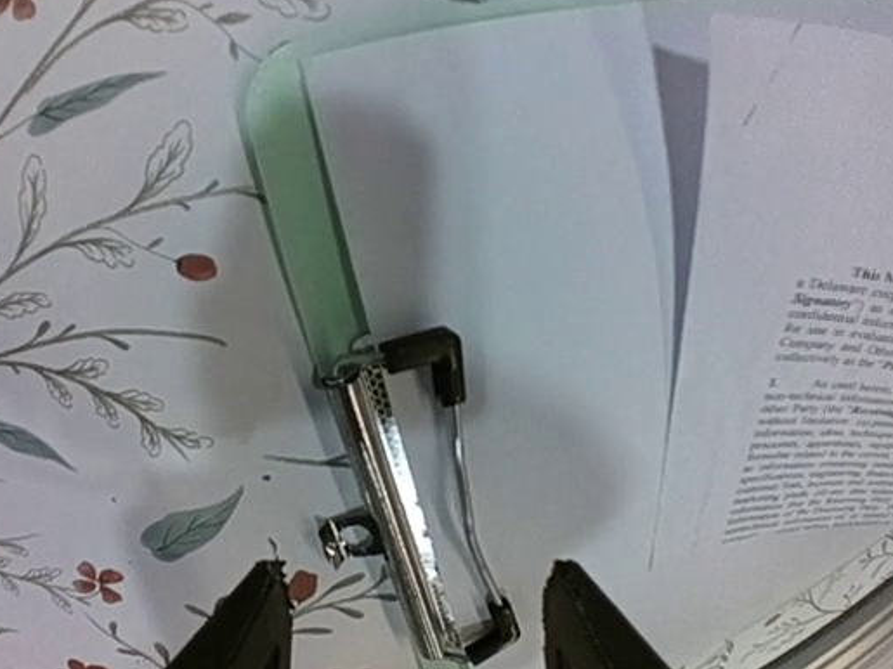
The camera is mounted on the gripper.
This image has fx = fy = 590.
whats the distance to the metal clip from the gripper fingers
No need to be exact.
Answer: 0.03 meters
